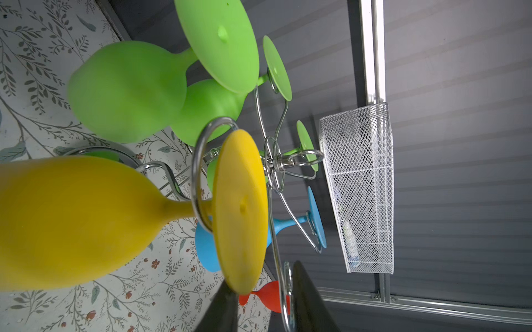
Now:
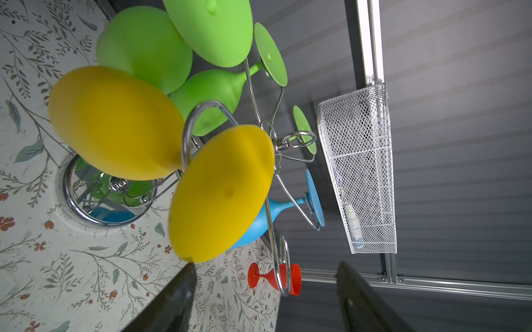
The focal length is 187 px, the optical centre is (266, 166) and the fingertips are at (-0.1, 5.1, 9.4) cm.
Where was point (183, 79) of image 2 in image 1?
[185, 90]
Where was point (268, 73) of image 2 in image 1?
[275, 87]
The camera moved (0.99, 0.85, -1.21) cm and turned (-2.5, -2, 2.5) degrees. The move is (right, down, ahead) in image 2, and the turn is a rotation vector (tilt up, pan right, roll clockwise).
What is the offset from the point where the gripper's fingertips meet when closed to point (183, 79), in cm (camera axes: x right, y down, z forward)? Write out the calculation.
Match in image 1: (185, 90)
Lens distortion: small
Without the rotation = (185, 90) rotated by (2.5, 2, -2.5) degrees = (188, 85)
Disparity in y = 85 - 79 = 6 px, too small to triangulate
Depth by eye: about 18.4 cm
Right of the camera: about -8.2 cm
Down from the camera: about -8.0 cm
From the fingertips = (right, down, depth) - fingertips = (-8.2, -8.0, 18.4) - (-0.1, 5.1, 9.4) = (-8.1, -13.1, 9.0) cm
If I closed now, would that point be between the fingertips? no
